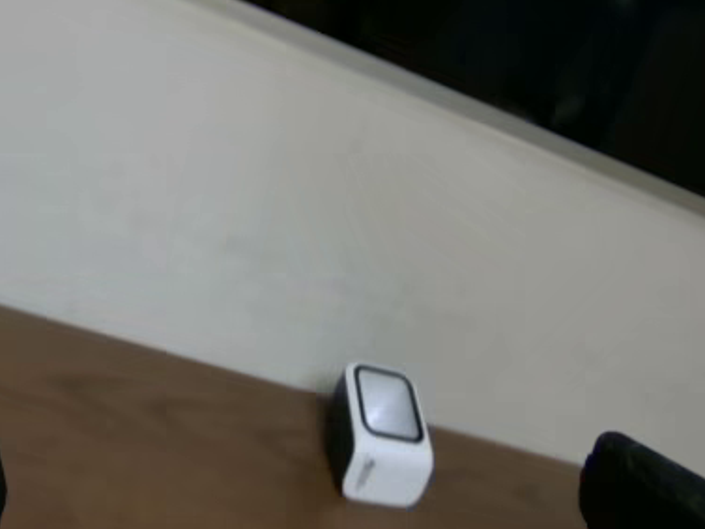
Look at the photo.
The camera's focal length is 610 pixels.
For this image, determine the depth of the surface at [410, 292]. Maybe 69.8 centimeters.
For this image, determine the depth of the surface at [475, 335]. Maybe 74.0 centimeters.
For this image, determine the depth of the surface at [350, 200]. Maybe 64.0 centimeters.
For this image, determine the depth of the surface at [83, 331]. Maybe 62.5 centimeters.
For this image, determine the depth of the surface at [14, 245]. Maybe 58.4 centimeters.
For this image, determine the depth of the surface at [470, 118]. Maybe 63.6 centimeters.
